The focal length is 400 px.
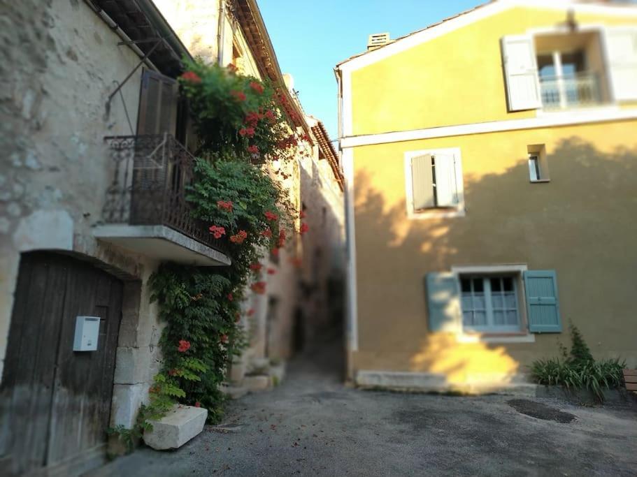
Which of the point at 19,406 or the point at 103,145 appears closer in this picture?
the point at 19,406

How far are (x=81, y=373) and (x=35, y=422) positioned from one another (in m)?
0.67

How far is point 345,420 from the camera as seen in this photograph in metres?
5.96

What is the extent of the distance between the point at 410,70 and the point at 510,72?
1.99 meters

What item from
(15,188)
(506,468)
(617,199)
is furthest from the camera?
(617,199)

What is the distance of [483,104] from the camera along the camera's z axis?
827 cm

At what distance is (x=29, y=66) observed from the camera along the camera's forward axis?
3.57 meters

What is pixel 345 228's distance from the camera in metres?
8.77

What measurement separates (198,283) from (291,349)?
999 cm

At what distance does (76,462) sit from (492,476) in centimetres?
423

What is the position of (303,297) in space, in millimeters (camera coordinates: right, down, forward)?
(-597, 2416, 16453)

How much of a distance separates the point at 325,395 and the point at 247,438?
8.77 feet

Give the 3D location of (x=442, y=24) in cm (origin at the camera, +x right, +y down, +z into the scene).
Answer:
(262, -454, 855)

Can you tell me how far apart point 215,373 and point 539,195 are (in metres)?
6.68

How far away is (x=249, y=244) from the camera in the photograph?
600cm

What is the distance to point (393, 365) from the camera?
7895 mm

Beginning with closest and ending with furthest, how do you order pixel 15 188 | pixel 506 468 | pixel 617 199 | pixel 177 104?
1. pixel 15 188
2. pixel 506 468
3. pixel 177 104
4. pixel 617 199

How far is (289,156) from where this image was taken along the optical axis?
6.57 m

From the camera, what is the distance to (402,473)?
430 cm

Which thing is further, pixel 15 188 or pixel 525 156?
pixel 525 156

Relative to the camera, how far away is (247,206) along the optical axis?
5.45 metres

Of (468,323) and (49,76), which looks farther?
(468,323)

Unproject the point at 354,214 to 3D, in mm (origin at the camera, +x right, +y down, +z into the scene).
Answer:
(771, -504, 8578)
